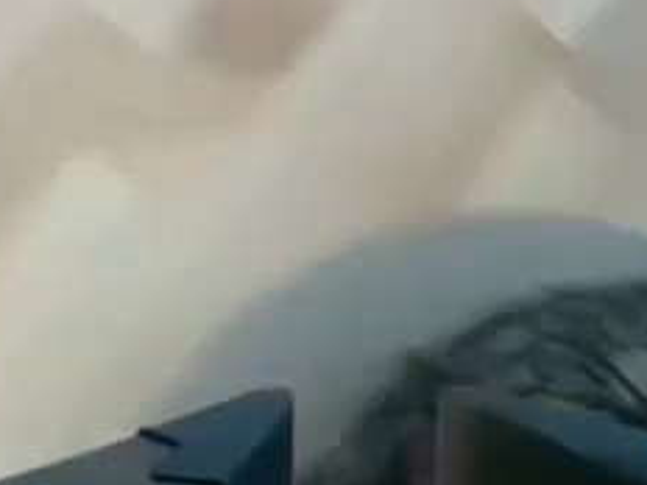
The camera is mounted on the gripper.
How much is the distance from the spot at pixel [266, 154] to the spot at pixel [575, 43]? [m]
~0.156 meters

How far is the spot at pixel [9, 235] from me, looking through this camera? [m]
The depth is 0.357 meters.

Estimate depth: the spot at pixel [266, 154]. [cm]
38.6 centimeters from the camera.

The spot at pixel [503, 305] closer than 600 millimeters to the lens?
yes

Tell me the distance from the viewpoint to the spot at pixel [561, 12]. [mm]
Approximately 427 millimeters.

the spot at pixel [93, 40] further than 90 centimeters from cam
no

